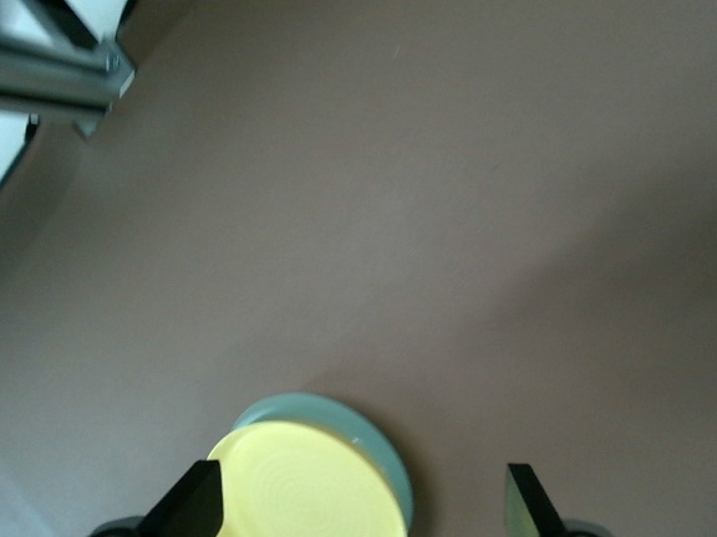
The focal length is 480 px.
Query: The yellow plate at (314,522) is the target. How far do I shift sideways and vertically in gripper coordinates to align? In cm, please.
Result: Left: 6.0 cm / down: 15.4 cm
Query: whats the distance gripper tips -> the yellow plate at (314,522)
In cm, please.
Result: About 27.7 cm
